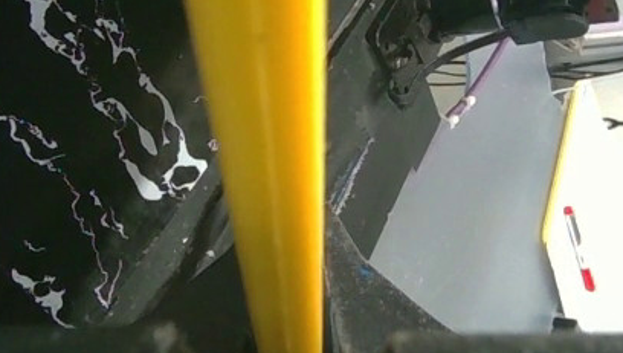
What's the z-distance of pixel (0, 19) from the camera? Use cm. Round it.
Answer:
about 24 centimeters
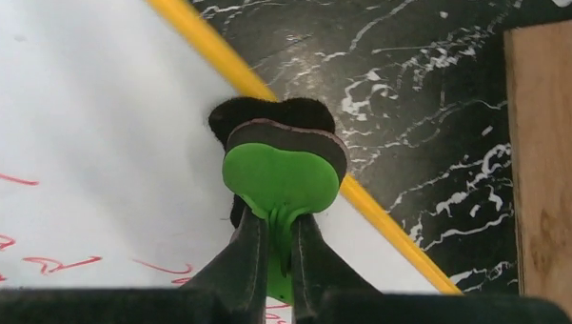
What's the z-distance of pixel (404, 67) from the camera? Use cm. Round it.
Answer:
about 33 centimeters
